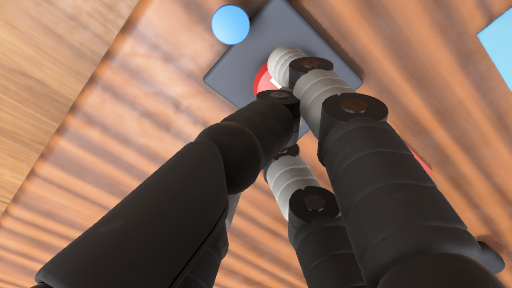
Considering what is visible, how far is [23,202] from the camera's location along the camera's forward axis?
395mm

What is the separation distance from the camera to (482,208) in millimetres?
468

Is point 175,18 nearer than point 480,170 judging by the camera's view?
Yes

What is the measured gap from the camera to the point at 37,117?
1139mm

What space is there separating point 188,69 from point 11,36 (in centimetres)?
101.2

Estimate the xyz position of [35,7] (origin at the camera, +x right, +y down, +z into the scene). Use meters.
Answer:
(-0.677, -0.419, 0.920)

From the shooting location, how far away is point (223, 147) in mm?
71

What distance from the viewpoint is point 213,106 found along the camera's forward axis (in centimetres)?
33.1

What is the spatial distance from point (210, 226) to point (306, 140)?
0.316m

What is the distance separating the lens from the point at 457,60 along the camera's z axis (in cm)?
31.9

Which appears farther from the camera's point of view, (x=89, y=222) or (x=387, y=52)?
(x=89, y=222)

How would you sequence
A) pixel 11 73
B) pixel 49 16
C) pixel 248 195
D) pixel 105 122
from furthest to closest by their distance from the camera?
pixel 11 73, pixel 49 16, pixel 248 195, pixel 105 122

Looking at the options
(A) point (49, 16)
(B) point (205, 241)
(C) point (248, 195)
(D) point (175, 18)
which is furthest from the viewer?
(A) point (49, 16)

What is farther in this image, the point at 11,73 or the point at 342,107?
the point at 11,73

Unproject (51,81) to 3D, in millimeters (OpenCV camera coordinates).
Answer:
(-723, -221, 1060)

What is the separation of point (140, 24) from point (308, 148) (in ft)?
0.753

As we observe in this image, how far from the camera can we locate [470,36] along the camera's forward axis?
30.4cm

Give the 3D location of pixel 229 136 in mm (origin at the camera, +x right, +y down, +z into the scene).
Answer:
(-6, -2, 72)

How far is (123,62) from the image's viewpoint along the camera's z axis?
295mm

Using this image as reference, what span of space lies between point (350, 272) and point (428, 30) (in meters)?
0.299

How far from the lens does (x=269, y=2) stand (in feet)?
0.854

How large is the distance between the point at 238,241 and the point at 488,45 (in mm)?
405
